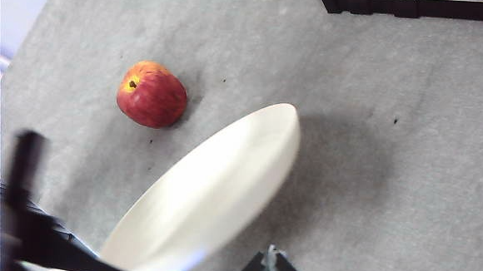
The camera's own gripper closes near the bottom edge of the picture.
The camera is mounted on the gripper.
am i left of the apple seen at (151, 95)
Reply YES or NO.

NO

depth of the apple seen at (151, 95)
I need it in cm. Digits only.

41.7

